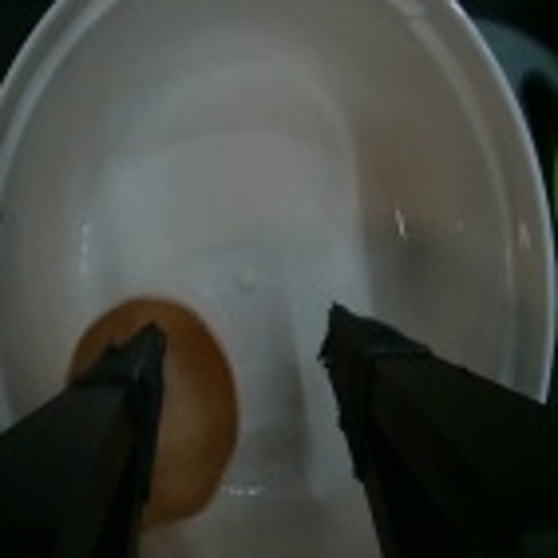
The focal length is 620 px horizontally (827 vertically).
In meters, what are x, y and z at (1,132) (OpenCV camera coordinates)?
(-0.051, -0.020, 0.110)

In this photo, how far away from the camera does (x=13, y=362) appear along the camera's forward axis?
4.66 inches

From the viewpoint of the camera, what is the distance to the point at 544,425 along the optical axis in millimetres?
93

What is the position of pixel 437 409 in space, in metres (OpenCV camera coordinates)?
(0.024, 0.015, 0.098)

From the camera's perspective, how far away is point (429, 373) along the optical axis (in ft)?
0.36

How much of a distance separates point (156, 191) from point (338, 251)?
4.4 cm

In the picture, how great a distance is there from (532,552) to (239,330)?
84 millimetres

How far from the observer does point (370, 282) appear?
0.15 metres

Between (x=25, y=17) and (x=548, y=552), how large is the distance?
0.15 m

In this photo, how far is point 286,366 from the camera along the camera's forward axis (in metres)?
0.15

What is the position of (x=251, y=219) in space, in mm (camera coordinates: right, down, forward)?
(-7, -10, 146)

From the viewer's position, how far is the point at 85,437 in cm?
9.2

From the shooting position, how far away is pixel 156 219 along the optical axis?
142 millimetres

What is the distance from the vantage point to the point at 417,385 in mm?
106

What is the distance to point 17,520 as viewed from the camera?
7.3cm
